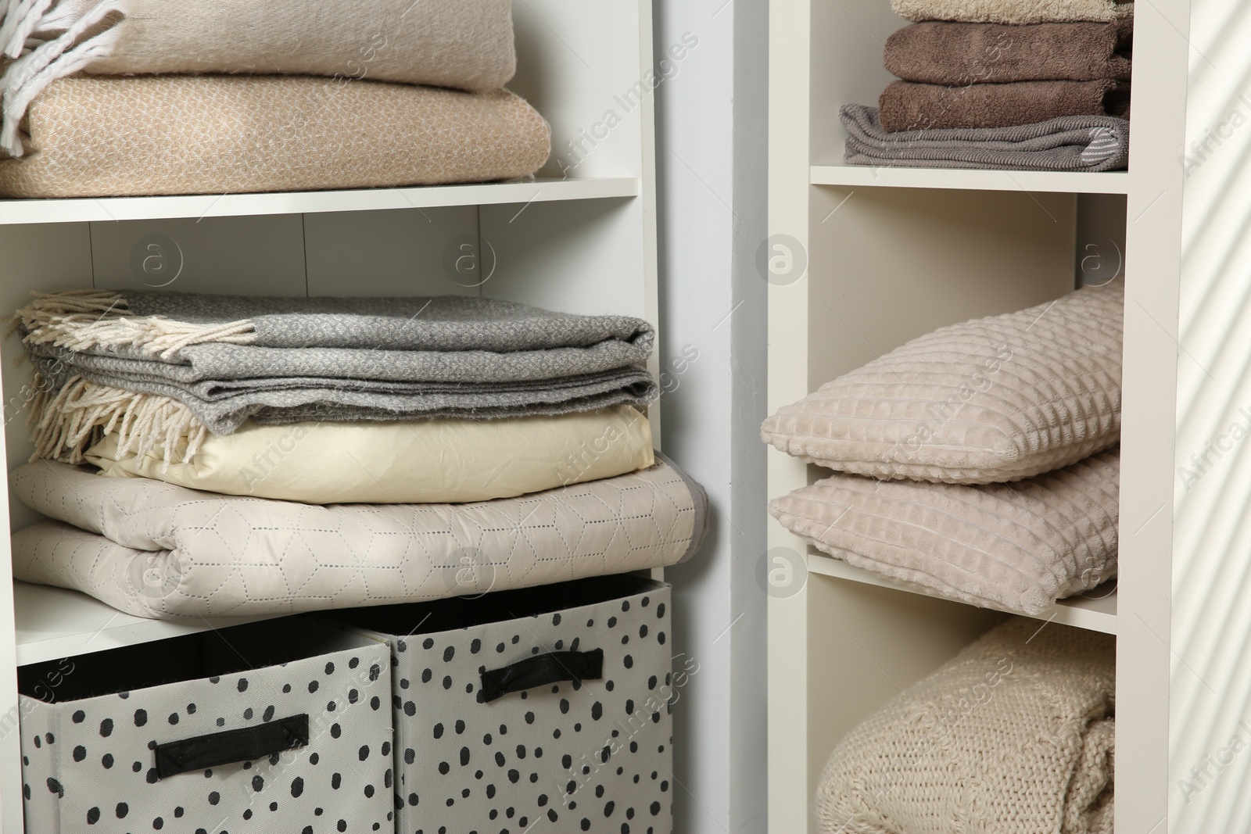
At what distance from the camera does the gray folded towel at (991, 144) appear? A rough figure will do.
approx. 1.7 m
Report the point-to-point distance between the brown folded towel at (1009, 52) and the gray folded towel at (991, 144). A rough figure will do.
approx. 0.1 m
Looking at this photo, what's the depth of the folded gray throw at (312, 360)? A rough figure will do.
approx. 1.7 m
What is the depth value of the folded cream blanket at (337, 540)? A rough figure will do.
approx. 1.7 m
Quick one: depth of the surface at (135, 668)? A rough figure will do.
approx. 2.0 m
